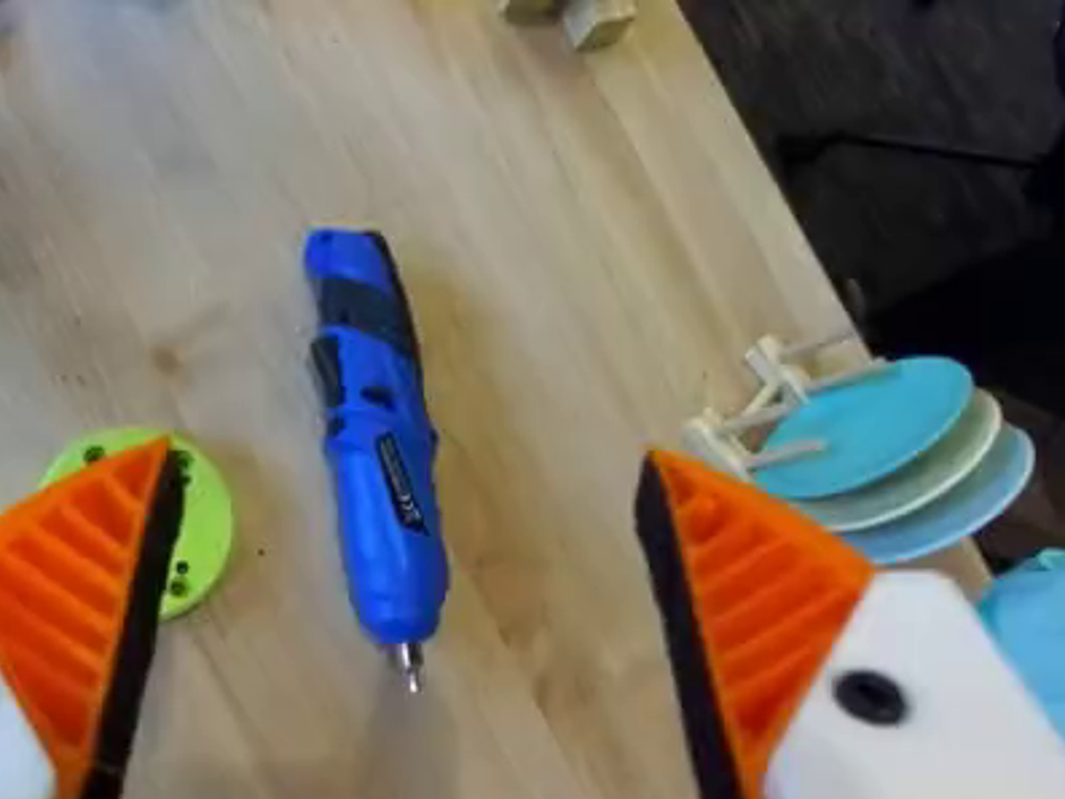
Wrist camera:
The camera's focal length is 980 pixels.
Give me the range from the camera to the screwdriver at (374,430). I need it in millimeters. 458 millimeters from the camera.
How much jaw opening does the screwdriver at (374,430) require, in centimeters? roughly 5.1 centimeters
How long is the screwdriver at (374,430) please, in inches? Around 7.9 inches, longest side.
